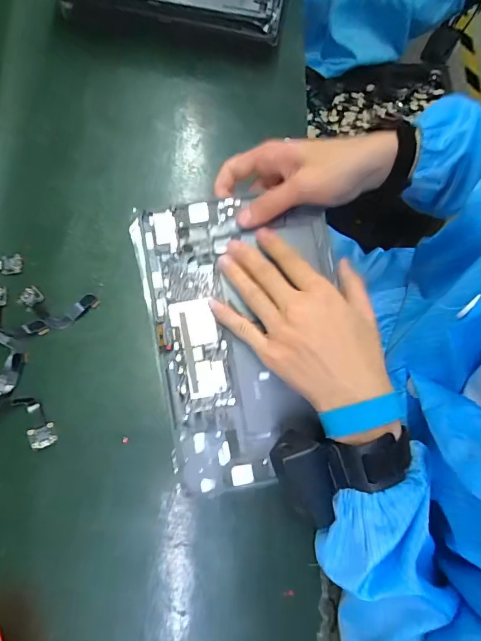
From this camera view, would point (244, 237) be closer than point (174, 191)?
Yes

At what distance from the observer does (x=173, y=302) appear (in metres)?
0.357

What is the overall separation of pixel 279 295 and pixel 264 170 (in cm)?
12.2

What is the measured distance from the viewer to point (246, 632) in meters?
0.344

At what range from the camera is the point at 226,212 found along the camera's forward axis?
368 mm

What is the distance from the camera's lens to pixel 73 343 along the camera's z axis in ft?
1.277

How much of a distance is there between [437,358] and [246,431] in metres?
0.180

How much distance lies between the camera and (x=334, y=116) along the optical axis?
74.7 centimetres

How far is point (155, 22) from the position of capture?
45.4 cm

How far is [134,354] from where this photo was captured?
0.391 meters

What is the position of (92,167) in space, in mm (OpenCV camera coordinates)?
(-159, -165, 430)

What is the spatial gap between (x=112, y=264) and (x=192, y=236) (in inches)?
3.94

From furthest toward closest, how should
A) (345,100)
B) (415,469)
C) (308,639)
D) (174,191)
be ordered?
(345,100), (174,191), (308,639), (415,469)

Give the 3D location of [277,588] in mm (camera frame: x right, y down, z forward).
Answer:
(33, 237, 352)

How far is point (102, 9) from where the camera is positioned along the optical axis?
0.454 metres

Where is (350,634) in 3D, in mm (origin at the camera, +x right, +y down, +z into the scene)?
(87, 249, 316)

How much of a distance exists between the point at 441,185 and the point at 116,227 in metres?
0.319

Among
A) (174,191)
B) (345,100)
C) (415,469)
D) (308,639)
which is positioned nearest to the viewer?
(415,469)

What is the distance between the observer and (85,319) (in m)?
0.397

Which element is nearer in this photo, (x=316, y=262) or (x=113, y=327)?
(x=316, y=262)

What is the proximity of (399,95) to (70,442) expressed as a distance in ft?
2.665

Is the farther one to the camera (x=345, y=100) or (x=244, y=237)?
(x=345, y=100)

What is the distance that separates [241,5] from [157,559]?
0.563 metres
